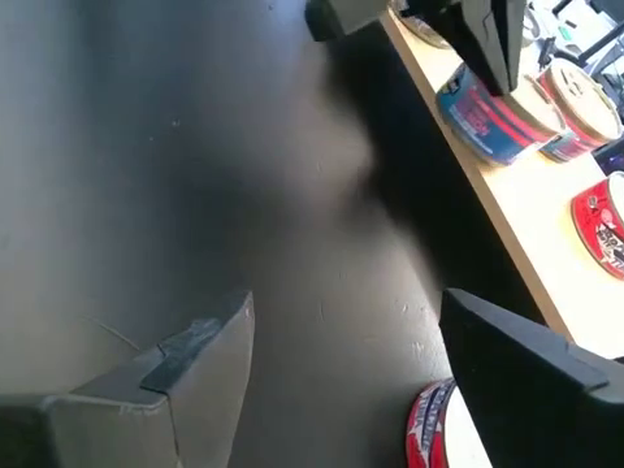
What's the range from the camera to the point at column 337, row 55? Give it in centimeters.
I'd estimate 36.7 cm.

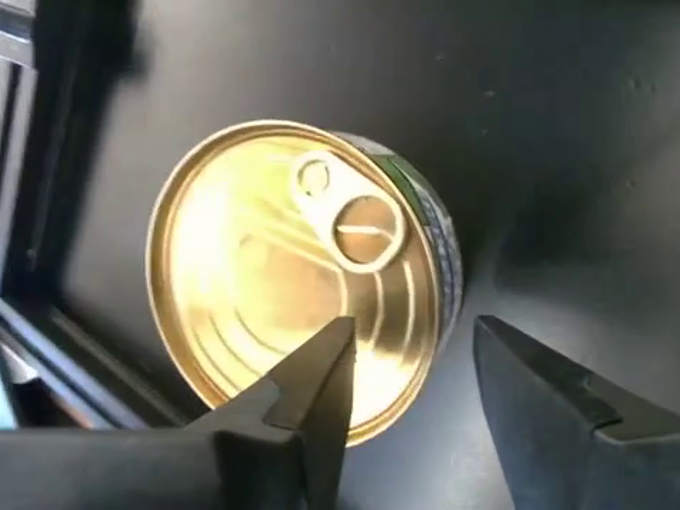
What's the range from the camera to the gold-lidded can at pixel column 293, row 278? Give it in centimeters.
I'd estimate 11.6 cm.

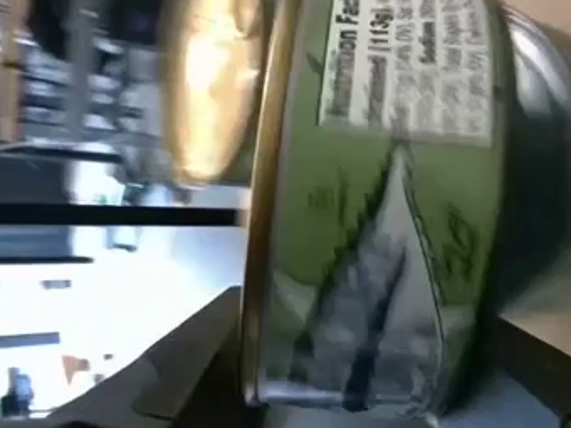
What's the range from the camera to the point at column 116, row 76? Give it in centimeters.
I'd estimate 293.6 cm.

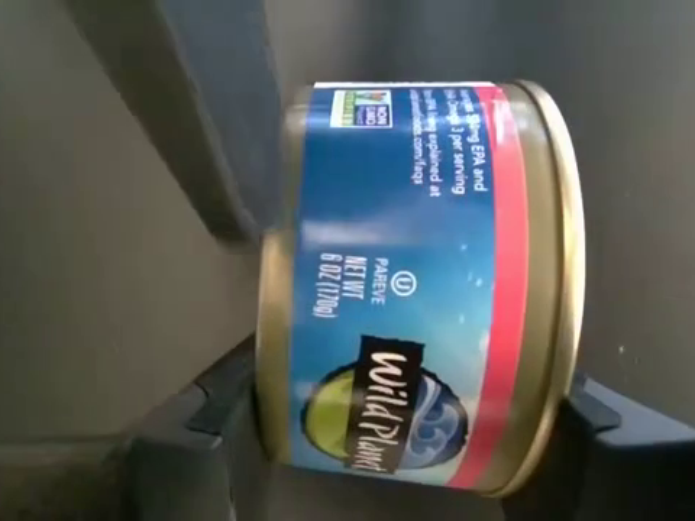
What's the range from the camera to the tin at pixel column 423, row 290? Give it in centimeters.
I'd estimate 6.3 cm.

